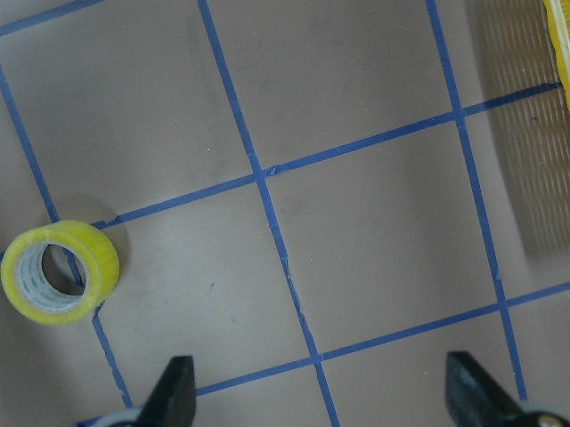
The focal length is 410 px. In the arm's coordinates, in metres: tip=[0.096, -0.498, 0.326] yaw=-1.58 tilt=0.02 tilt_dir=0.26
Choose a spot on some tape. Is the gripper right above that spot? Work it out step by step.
Tape: pixel (28, 289)
Where the gripper would land: (299, 236)
Offset right in the picture ≈ -0.308 m
Offset up in the picture ≈ -0.051 m
Picture right, in the arm's axes = (cos(yaw), sin(yaw)) = (cos(-1.58), sin(-1.58)) = (-0.009, -1.000)
Picture up, in the arm's axes = (-sin(yaw), cos(yaw)) = (1.000, -0.009)
Move = offset right * picture right + offset up * picture up = -0.308 * (-0.009, -1.000) + (-0.051) * (1.000, -0.009) = (-0.048, 0.308) m
Goal = tip + move = (0.096, -0.498) + (-0.048, 0.308) = (0.048, -0.190) m
Length of the move = sqrt((-0.048)^2 + 0.308^2) = 0.312 m
Lined up (within 0.02 m)? 0.312 >= 0.02, so no
